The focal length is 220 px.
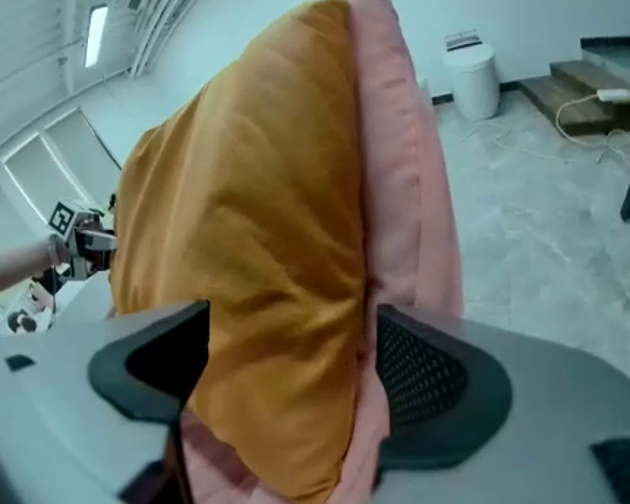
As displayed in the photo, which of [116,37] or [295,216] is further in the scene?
[116,37]

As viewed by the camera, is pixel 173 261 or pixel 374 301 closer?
pixel 374 301

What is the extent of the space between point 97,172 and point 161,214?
179.61 inches

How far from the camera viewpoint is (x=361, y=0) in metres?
0.11

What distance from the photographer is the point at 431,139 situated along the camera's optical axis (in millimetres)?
109

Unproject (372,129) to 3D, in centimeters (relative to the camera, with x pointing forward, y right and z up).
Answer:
(11.3, 3.5, 6.9)

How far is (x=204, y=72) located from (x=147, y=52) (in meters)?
1.14

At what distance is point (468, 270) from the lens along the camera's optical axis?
0.91 meters

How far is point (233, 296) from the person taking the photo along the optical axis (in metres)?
0.12

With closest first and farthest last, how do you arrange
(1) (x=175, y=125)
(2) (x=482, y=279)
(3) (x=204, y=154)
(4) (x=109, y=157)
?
1. (3) (x=204, y=154)
2. (1) (x=175, y=125)
3. (2) (x=482, y=279)
4. (4) (x=109, y=157)

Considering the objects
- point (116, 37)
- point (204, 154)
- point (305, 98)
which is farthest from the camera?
point (116, 37)

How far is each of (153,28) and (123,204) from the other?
12.098 feet

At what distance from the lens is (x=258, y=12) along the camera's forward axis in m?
1.48

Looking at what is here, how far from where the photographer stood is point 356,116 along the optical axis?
0.393 feet

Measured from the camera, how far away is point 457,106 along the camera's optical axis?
4.475ft

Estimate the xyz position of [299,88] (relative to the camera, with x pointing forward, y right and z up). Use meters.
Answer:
(0.108, -0.007, 0.096)

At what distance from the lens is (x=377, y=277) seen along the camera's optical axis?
12.1 cm

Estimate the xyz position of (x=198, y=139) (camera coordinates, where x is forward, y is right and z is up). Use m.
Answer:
(0.147, -0.094, 0.088)

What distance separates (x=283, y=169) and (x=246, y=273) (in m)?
0.06

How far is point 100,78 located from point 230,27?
273.1 cm

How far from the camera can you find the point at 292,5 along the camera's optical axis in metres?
1.35

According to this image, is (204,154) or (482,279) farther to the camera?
(482,279)

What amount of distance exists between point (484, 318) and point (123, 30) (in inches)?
187.35
